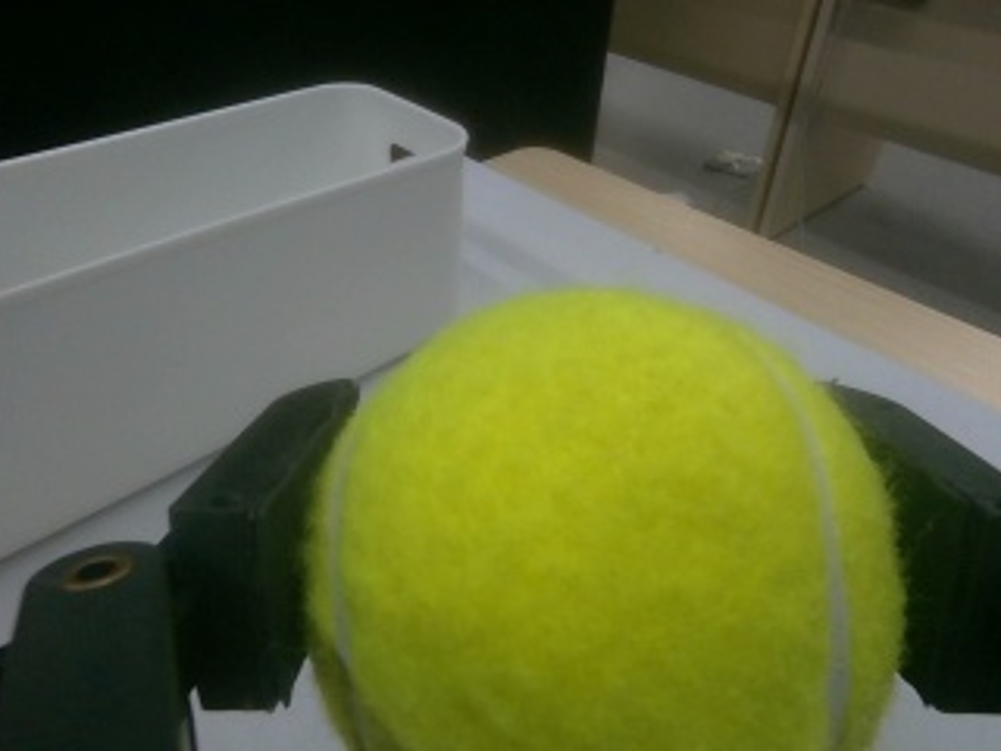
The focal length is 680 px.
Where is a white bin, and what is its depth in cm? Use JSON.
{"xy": [139, 314], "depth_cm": 21.2}
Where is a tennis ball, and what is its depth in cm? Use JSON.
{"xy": [608, 524], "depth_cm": 5.1}
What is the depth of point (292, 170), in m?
0.32
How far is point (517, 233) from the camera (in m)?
0.40
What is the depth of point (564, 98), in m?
1.26
